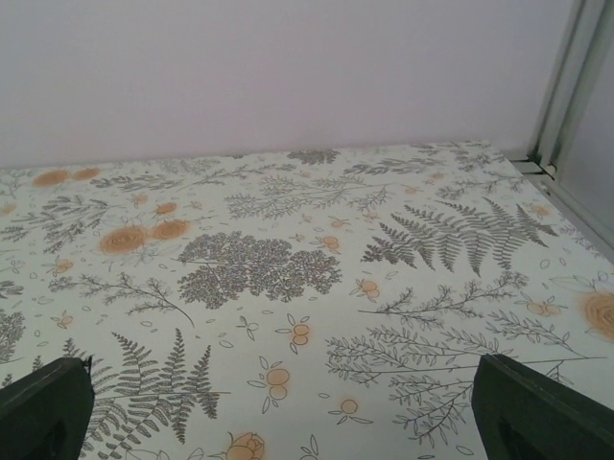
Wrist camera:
closest between the spot at pixel x=286, y=233 and the spot at pixel x=532, y=180:
The spot at pixel x=286, y=233
dist the spot at pixel x=286, y=233 to the spot at pixel x=40, y=81:
32.4 centimeters
the spot at pixel x=53, y=164 distance to camera:
47.8 centimeters
nearer of the spot at pixel x=373, y=246 and the spot at pixel x=489, y=48:
The spot at pixel x=373, y=246
the spot at pixel x=462, y=82 distance from lens:
45.1 centimeters
camera-to-spot at pixel x=40, y=81 distance:
42.3 centimeters
